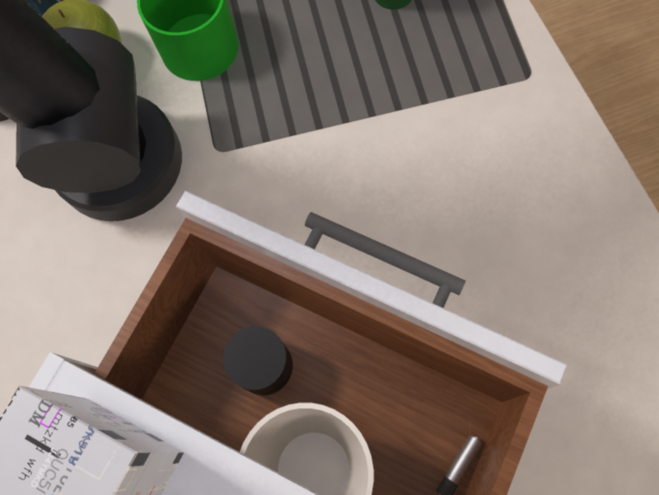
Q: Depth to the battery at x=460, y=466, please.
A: around 41.4 cm
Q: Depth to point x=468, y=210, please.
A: around 60.9 cm
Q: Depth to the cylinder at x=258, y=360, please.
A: around 40.9 cm
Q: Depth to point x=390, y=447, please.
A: around 42.9 cm
